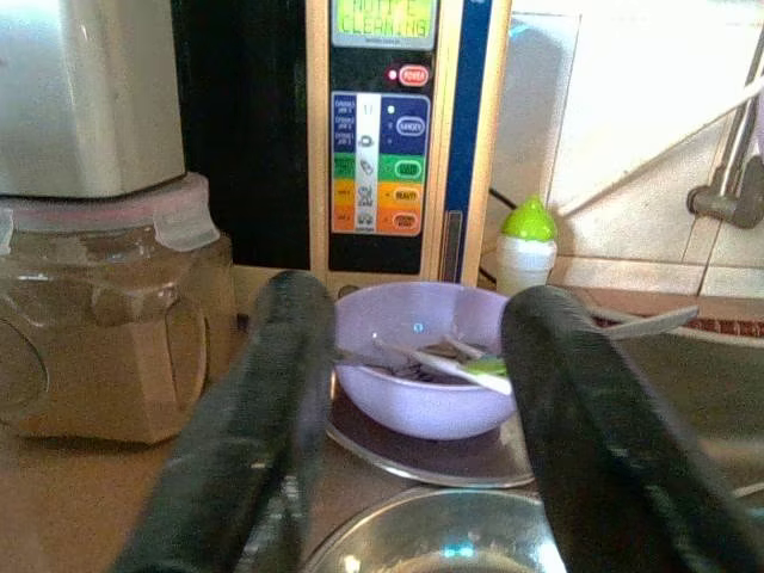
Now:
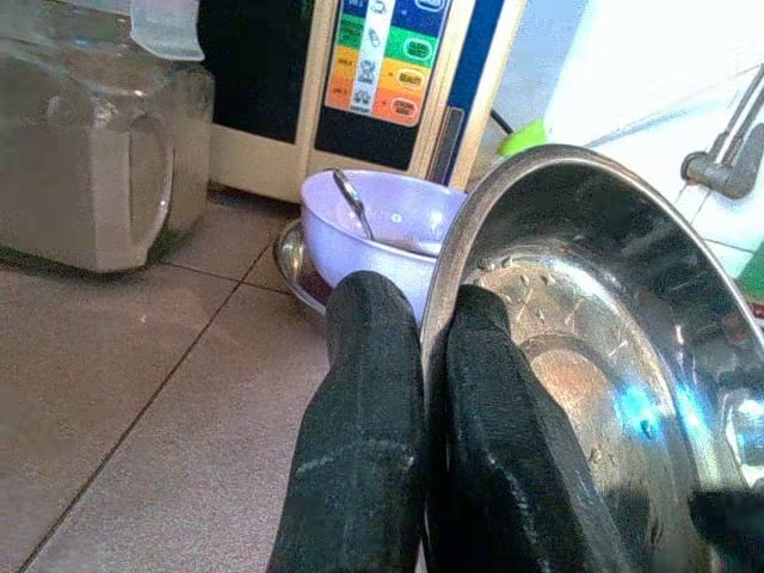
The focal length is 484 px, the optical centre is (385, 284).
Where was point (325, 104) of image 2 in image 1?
[332, 231]
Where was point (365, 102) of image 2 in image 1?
[369, 222]
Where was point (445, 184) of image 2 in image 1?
[458, 280]
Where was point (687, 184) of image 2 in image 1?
[696, 218]
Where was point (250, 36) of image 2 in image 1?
[255, 186]
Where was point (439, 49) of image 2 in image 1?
[428, 165]
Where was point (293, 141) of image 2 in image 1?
[308, 267]
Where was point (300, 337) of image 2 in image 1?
[345, 470]
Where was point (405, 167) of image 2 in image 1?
[416, 271]
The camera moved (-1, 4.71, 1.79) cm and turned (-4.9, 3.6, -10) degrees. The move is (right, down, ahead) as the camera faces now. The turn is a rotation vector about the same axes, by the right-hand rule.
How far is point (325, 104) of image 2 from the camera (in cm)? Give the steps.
In image 1: (332, 231)
Lens distortion: small
With the camera's turn undone = (332, 231) rotated by (4.9, -3.6, 10) degrees = (314, 177)
Parallax in y = 177 - 104 = 73 px
Pixels from centre = 177 - 284 = -107 px
Depth = (focal length * move down - pixels from centre * move ahead) / parallax = (484 * 4.71 - (-107) * 1.79) / 73 = (2279.64 - (-191.53)) / 73 = 2471.17 / 73 = 33.9 cm
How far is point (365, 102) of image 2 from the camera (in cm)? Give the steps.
In image 1: (369, 222)
Lens distortion: small
With the camera's turn undone = (369, 222) rotated by (4.9, -3.6, 10) degrees = (353, 175)
Parallax in y = 175 - 102 = 73 px
Pixels from centre = 175 - 284 = -109 px
Depth = (focal length * move down - pixels from centre * move ahead) / parallax = (484 * 4.71 - (-109) * 1.79) / 73 = (2279.64 - (-195.11)) / 73 = 2474.75 / 73 = 33.9 cm
